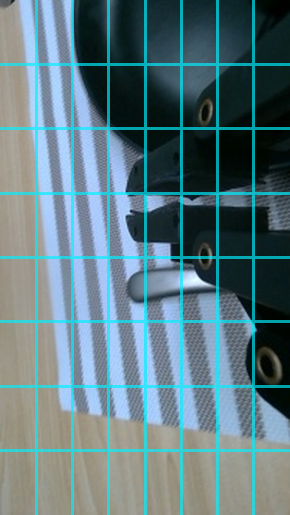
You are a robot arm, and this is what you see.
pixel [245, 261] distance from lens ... 61 millimeters
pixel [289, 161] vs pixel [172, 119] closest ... pixel [289, 161]
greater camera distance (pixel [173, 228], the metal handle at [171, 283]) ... the metal handle at [171, 283]
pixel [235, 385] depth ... 164 millimeters
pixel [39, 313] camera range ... 244 millimeters
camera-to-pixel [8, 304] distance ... 265 millimeters
